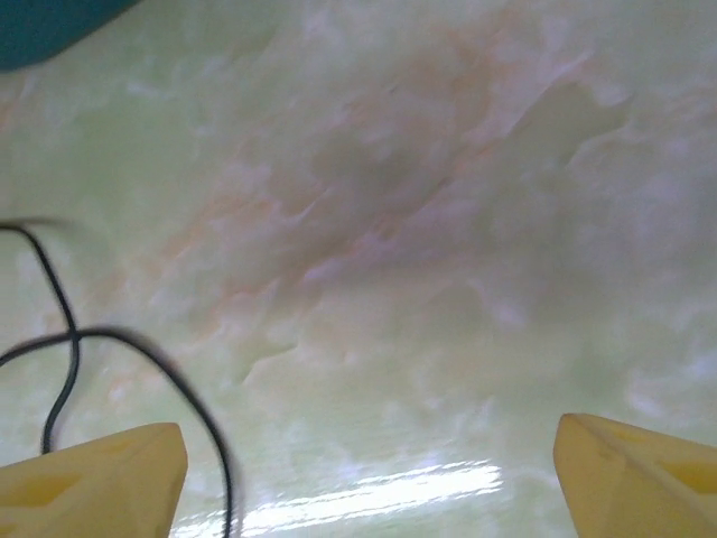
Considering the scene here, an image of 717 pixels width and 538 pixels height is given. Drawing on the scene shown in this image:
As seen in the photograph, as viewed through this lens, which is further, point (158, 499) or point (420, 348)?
point (420, 348)

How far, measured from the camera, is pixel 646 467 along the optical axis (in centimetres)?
6.7

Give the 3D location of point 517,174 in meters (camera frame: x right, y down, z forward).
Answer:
(0.061, -0.037, 0.170)

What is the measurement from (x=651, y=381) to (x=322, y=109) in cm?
16.7

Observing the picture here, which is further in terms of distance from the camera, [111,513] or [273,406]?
[273,406]

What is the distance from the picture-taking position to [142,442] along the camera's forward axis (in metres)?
0.080

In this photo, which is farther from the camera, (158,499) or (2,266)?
(2,266)

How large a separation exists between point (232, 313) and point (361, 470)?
3.21 inches

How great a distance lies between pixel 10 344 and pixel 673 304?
0.889 ft

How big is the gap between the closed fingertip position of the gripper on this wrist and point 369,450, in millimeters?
87

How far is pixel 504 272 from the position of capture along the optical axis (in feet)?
0.559

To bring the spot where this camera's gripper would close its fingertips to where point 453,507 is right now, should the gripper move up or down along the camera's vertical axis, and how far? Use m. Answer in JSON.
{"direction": "down", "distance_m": 0.057}

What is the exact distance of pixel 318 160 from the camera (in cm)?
17.6

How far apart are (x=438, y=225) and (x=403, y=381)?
6.3cm

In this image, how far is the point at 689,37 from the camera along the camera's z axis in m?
0.166

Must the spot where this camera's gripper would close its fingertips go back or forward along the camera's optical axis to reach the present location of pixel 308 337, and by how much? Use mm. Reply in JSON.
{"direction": "forward", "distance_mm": 83}

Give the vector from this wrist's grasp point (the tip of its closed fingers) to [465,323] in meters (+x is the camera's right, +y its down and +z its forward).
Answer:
(0.039, -0.015, 0.078)

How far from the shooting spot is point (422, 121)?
17.3 cm

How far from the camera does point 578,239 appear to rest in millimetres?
168

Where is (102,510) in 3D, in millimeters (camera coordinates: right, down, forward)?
(-40, 37, 67)

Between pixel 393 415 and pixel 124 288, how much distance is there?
0.123 meters

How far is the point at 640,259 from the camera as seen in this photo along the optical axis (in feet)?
0.547

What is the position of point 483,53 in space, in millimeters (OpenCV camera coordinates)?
(48, -86, 172)

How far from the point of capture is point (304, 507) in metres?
0.175

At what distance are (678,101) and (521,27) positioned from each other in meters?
0.067
